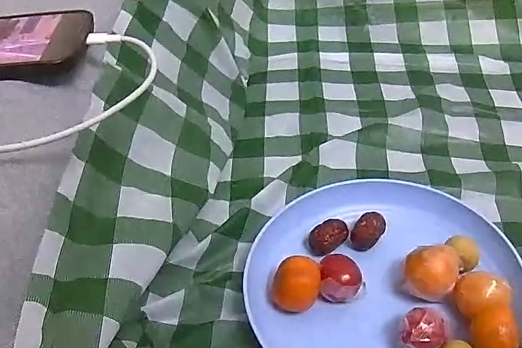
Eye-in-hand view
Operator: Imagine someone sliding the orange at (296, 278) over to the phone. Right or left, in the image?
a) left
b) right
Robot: a
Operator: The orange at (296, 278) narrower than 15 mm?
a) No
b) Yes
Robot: a
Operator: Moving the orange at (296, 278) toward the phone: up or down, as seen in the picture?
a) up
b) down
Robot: a
